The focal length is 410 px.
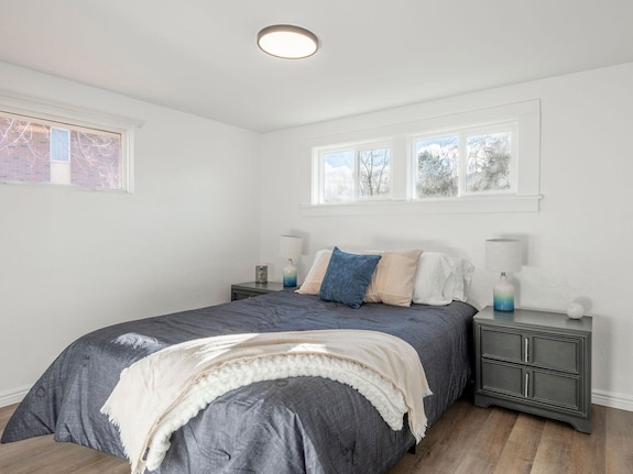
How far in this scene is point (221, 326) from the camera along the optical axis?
2.34 m

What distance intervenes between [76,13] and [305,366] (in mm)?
2115

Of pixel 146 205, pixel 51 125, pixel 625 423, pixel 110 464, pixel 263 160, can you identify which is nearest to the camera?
pixel 110 464

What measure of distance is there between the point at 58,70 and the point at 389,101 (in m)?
2.55

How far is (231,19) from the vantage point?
7.06 feet

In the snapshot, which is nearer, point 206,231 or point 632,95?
point 632,95

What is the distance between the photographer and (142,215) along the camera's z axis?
354 centimetres

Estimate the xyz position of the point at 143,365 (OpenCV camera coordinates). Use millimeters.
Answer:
(-729, 543, 1695)

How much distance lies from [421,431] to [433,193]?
2.26 metres

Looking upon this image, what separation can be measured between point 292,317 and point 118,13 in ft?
6.49

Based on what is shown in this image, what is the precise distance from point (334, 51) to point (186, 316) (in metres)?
1.91

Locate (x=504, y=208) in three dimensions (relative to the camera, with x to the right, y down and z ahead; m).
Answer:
(1.46, -0.22, 3.18)

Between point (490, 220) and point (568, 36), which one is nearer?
point (568, 36)

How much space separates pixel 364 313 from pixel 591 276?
5.32ft

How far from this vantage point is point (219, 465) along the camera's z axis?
1376 millimetres

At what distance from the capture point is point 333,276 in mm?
3178

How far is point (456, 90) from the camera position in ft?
10.7

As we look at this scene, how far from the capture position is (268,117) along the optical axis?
4037mm

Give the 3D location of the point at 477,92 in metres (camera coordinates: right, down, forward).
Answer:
(1.29, -1.16, 3.31)

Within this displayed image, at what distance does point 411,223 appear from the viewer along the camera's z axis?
144 inches

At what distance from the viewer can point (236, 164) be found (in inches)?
175

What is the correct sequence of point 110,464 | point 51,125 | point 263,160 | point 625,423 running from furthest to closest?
point 263,160, point 51,125, point 625,423, point 110,464

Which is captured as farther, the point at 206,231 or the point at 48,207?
the point at 206,231
